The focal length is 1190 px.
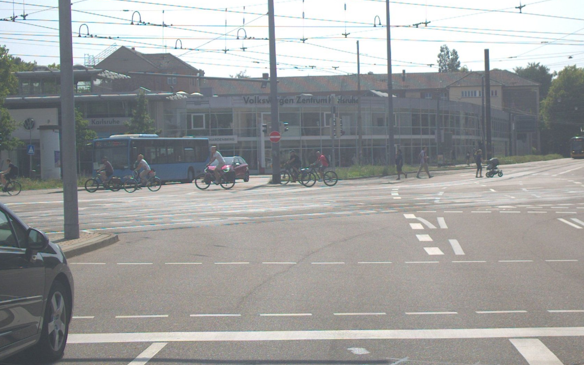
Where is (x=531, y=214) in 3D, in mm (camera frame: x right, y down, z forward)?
(5778, 758, 28627)

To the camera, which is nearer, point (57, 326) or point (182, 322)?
point (57, 326)

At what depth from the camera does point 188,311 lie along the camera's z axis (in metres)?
11.8

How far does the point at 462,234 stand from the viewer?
2294 centimetres

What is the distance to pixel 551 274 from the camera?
15.6 metres

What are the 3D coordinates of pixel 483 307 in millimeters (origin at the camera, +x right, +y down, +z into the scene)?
(1969, 1277, 12178)

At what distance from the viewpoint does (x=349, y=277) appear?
15.2 metres

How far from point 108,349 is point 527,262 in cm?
940

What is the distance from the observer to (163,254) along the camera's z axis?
18940mm

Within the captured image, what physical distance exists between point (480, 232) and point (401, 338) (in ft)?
45.7

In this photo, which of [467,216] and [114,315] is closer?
[114,315]

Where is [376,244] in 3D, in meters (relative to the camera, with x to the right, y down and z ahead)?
(1.49, 1.09, 20.90)

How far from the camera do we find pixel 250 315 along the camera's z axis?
11.5m

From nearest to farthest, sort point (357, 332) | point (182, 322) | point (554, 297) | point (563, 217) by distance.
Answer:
point (357, 332), point (182, 322), point (554, 297), point (563, 217)

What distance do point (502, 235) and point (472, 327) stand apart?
39.8 feet

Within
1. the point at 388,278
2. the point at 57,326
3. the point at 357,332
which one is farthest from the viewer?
the point at 388,278

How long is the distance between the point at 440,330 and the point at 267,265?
655cm

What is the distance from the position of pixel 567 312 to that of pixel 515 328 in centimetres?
127

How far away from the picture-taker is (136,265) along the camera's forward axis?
1691 centimetres

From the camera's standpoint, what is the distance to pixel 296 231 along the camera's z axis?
78.7 ft

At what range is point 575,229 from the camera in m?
24.2

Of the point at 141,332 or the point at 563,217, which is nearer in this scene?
the point at 141,332

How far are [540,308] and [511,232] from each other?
460 inches
